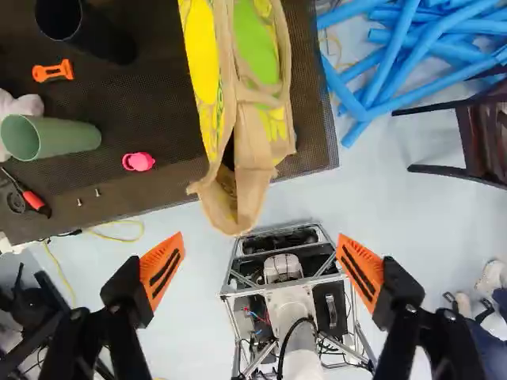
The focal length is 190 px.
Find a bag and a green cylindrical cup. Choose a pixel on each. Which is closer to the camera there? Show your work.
Bag: at (243, 132), depth ≈ 23.8 cm
Green cylindrical cup: at (48, 138), depth ≈ 36.0 cm
Depths: 23.8 < 36.0
Closer: bag
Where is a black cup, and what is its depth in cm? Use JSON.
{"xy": [71, 21], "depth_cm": 33.7}
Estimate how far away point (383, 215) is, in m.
1.255
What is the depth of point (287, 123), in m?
0.459
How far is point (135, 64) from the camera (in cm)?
45.2
